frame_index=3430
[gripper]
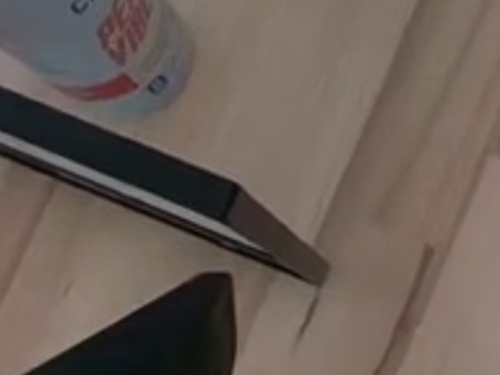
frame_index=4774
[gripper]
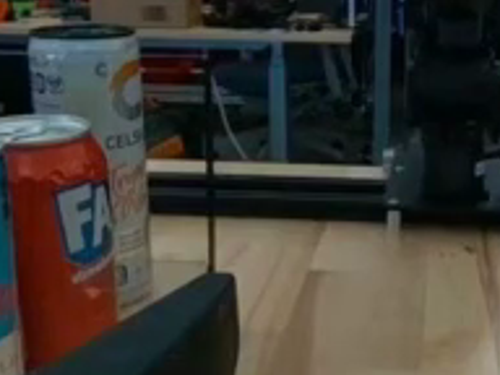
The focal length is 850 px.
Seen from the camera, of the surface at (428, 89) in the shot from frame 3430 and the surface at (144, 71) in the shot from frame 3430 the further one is the surface at (428, 89) in the shot from frame 3430.
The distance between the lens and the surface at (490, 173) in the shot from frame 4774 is 78 cm.
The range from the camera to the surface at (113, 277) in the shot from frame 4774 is 42 cm.
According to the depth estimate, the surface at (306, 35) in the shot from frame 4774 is 298 cm from the camera.
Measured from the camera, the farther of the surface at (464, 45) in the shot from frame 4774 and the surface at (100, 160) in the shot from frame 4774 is the surface at (464, 45) in the shot from frame 4774.
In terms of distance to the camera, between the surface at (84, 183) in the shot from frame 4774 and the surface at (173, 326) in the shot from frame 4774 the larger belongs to the surface at (84, 183) in the shot from frame 4774.
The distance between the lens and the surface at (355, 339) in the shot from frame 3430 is 38 cm.
